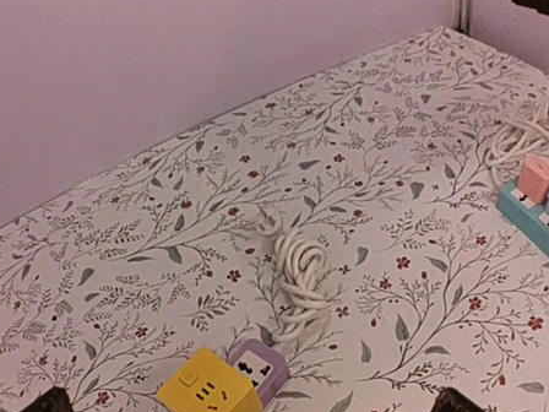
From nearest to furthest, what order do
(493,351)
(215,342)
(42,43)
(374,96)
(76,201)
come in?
(493,351), (215,342), (42,43), (76,201), (374,96)

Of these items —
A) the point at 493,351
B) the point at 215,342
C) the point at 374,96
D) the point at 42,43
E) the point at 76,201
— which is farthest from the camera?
the point at 374,96

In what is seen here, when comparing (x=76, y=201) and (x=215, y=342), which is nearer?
(x=215, y=342)

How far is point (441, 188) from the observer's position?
52.9 centimetres

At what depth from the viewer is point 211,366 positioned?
320 millimetres

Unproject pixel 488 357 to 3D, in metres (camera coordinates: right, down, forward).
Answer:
(0.217, 0.151, 0.365)

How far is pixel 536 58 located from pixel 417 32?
0.276 metres

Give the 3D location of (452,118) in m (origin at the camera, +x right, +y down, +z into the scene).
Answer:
(0.291, -0.141, 0.629)

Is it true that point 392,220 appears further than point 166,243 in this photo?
No

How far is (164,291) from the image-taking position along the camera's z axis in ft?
1.594

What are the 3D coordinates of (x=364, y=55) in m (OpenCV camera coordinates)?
(0.187, -0.307, 0.809)

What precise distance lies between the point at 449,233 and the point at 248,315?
0.258 metres

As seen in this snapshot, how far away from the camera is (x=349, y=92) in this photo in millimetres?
719

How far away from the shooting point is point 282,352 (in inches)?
16.17

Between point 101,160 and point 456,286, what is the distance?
22.47 inches

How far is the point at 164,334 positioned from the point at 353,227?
0.847ft

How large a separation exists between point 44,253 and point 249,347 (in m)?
0.372

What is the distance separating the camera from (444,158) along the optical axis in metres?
0.567

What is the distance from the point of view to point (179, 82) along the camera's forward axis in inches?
25.88

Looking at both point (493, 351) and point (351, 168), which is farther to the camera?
point (351, 168)

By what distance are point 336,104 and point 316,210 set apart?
0.244 m

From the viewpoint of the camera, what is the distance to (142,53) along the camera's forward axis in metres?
0.595

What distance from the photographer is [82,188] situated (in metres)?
0.655
